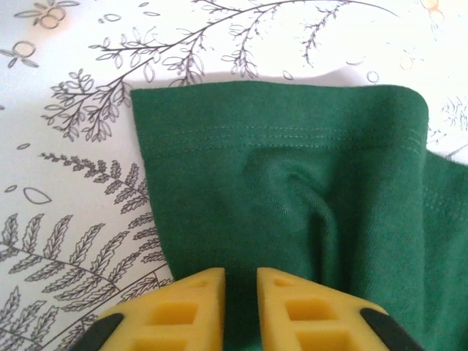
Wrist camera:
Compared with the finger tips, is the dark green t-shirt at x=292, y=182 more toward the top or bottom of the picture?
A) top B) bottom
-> A) top
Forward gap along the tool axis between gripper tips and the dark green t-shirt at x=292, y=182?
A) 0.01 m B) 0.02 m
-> B) 0.02 m
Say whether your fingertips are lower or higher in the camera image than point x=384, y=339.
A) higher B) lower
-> A) higher
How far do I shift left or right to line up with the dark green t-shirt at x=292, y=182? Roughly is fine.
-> right: 0.02 m
